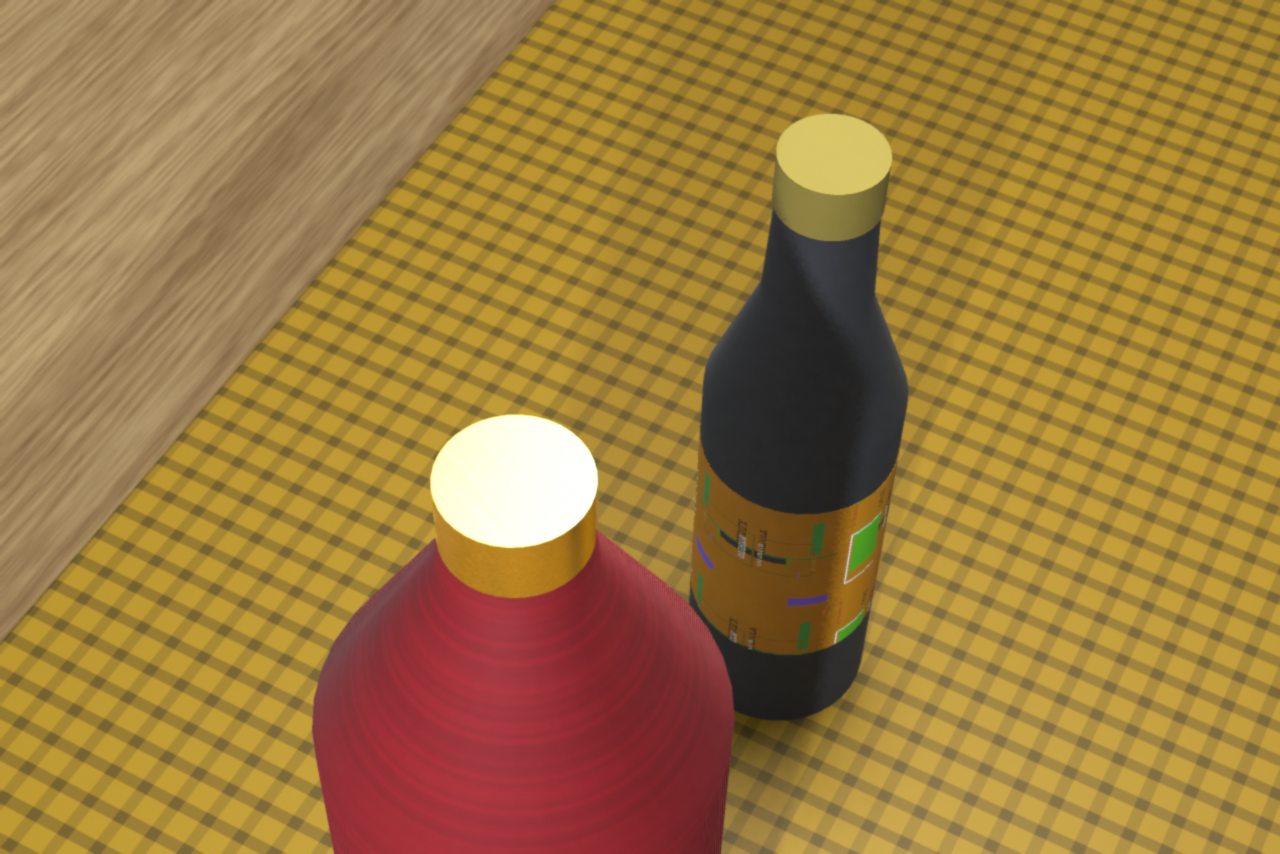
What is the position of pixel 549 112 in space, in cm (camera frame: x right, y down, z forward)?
(-3.8, -13.1, 90.6)

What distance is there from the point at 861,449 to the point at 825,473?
0.040 ft

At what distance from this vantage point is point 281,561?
29.90 inches

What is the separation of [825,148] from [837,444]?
92 millimetres

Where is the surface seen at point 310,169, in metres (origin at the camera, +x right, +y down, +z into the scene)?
(-0.287, -0.224, 1.889)

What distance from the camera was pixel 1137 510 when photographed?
0.78m

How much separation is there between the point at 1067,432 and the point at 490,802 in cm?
43.4

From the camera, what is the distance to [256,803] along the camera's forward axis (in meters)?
0.70

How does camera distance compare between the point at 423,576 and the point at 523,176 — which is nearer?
the point at 423,576

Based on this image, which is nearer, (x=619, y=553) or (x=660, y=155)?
(x=619, y=553)

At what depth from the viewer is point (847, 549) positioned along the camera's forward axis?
2.144 feet

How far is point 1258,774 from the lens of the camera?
71.3cm

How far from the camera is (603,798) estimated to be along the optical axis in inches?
16.58

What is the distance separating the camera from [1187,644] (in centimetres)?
74.5

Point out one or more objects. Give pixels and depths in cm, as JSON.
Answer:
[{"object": "bottle", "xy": [801, 434], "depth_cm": 61.0}]

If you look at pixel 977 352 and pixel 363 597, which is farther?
pixel 977 352

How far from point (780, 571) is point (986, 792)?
115 mm

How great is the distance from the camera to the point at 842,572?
66.2cm
